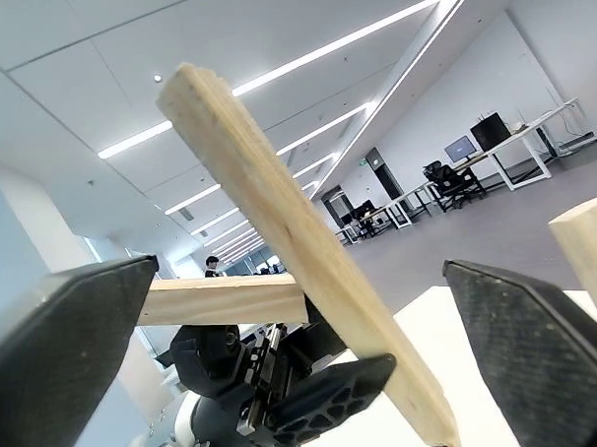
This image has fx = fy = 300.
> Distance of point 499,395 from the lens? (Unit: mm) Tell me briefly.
Along the camera's viewing axis, point 499,395 is 65 mm out.
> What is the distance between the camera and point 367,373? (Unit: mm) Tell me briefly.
Point 367,373 has a depth from the camera of 138 mm.
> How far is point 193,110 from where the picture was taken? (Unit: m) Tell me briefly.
The distance between the lens and point 193,110 is 0.129 m.
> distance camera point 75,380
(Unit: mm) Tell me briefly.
Along the camera's viewing axis, point 75,380 is 59 mm out.
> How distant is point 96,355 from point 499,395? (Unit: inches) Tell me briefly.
The real-world distance between point 499,395 and point 96,355 is approximately 3.6 in.
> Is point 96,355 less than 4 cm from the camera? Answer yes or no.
No
